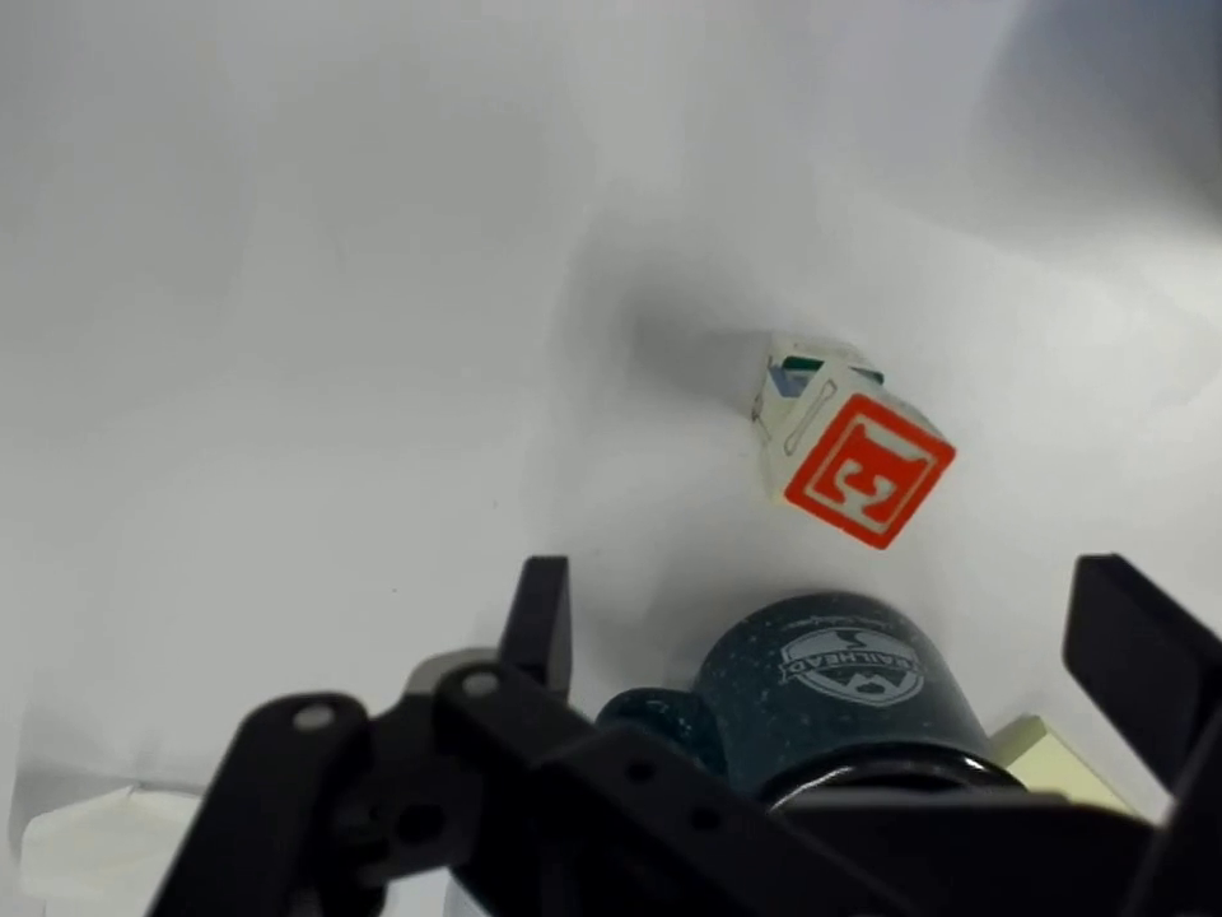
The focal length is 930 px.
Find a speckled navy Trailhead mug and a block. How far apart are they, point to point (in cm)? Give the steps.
Speckled navy Trailhead mug: at (822, 704), depth ~ 26.5 cm
Block: at (856, 454), depth ~ 21.3 cm
Difference across the image ~ 7.1 cm
Depth difference = 26.5 - 21.3 = 5.2 cm
Total distance = sqrt(difference across the image**2 + depth difference**2) = sqrt(7.1**2 + 5.2**2) = 8.8 cm
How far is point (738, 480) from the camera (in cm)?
31.3
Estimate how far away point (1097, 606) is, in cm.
15.1
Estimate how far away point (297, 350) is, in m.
0.292
